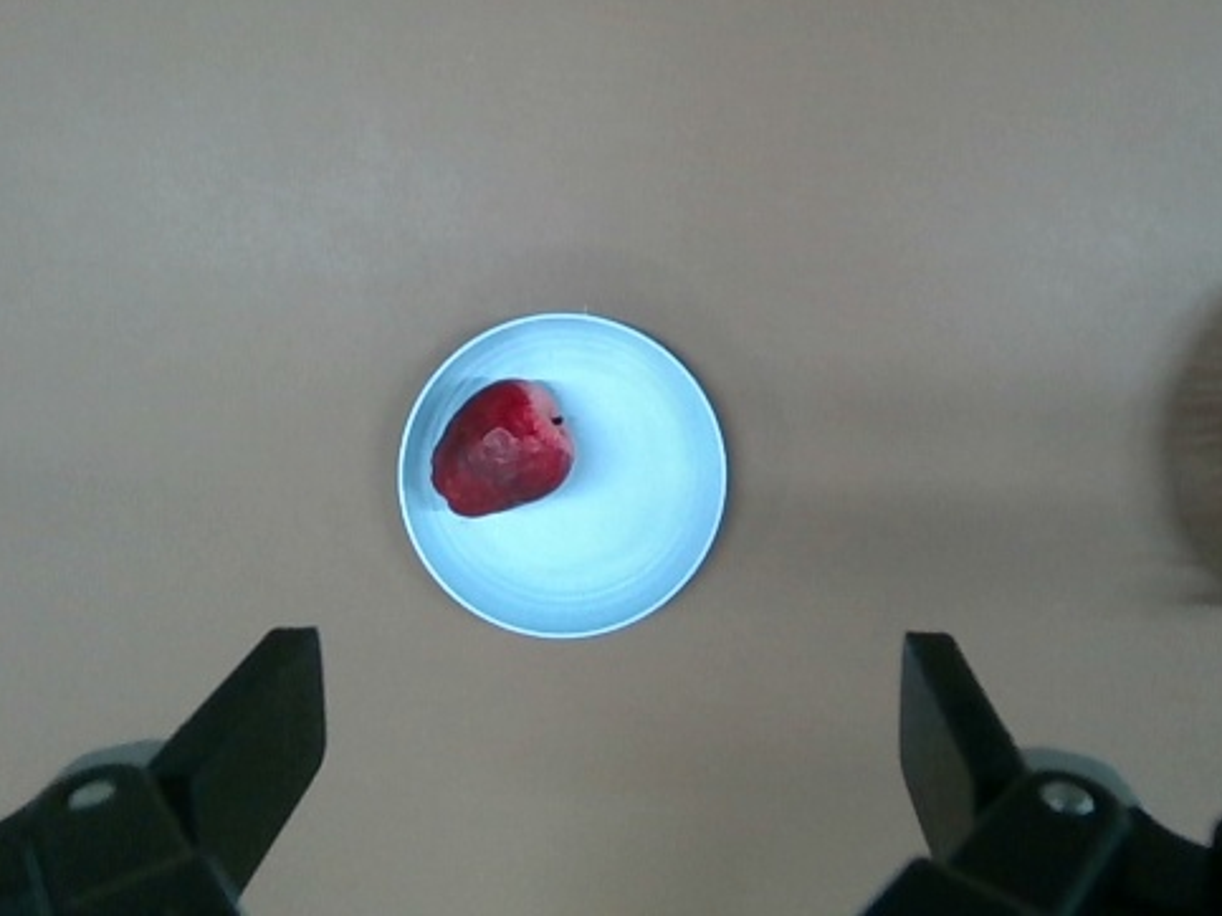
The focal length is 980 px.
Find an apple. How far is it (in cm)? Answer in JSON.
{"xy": [502, 451], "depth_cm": 54.3}
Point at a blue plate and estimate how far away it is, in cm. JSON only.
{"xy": [590, 563], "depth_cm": 61.0}
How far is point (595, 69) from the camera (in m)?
0.615
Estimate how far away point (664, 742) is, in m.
0.624
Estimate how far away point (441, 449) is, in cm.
56.2
